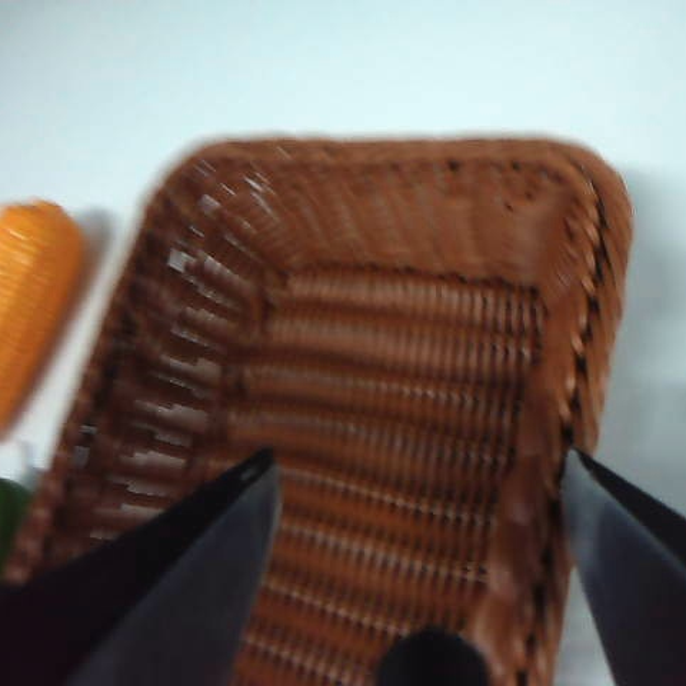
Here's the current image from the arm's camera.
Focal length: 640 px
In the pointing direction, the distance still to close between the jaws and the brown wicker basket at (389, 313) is 6.2 inches.
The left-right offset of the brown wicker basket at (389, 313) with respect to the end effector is 0.6 inches to the left.
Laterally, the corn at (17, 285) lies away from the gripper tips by 7.9 inches to the left.
